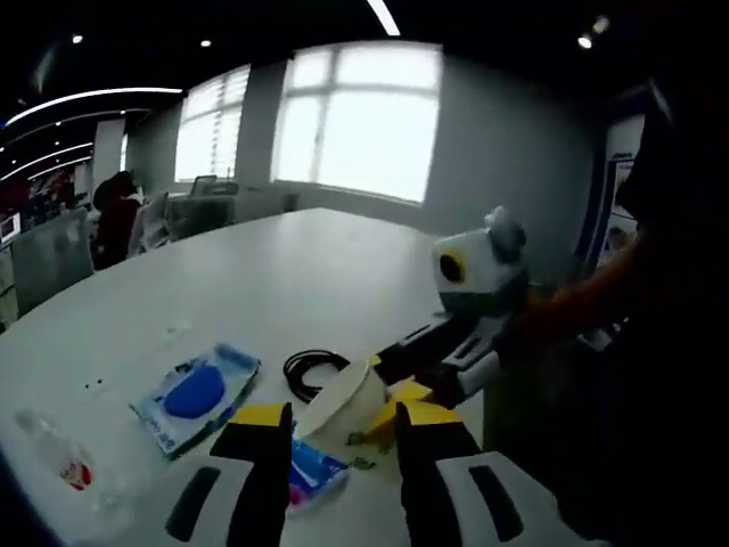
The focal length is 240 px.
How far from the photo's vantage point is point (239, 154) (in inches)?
107.25

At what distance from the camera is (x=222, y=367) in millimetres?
342

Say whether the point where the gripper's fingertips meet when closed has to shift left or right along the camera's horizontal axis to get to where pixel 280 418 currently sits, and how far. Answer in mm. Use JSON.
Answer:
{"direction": "left", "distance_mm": 27}

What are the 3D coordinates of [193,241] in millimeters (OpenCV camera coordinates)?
(-710, -206, 881)

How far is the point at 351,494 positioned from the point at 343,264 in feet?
2.290

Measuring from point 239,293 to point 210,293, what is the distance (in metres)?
0.083

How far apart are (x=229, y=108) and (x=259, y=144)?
41.69 inches

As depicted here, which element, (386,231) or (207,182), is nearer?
(386,231)

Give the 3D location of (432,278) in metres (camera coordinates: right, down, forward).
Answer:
(0.277, -0.032, 0.830)

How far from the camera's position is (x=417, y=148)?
1.933 m

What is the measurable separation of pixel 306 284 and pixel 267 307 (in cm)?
15.5

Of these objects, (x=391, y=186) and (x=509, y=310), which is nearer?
(x=509, y=310)

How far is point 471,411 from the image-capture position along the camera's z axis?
1.093 ft

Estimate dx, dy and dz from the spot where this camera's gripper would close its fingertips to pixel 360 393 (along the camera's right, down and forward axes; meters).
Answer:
(0.006, 0.015, 0.015)

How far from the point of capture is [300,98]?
216.3cm

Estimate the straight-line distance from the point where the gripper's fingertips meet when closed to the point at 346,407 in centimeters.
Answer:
2.3

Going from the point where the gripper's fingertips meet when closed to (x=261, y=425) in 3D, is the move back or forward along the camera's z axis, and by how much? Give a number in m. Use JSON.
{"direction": "back", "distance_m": 0.047}

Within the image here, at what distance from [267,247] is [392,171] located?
1.728 m

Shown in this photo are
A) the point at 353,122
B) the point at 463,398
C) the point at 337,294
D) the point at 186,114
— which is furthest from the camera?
the point at 186,114

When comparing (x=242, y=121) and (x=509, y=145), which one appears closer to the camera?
(x=509, y=145)

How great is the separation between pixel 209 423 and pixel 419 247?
1.134 metres

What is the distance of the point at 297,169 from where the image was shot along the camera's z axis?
8.299ft

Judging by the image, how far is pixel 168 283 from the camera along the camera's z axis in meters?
0.552

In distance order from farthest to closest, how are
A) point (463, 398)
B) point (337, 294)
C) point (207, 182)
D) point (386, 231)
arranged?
1. point (207, 182)
2. point (386, 231)
3. point (337, 294)
4. point (463, 398)

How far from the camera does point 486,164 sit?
1646mm

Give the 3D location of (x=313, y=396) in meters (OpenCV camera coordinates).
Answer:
(-0.061, 0.164, 0.338)

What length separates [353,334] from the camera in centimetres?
49.4
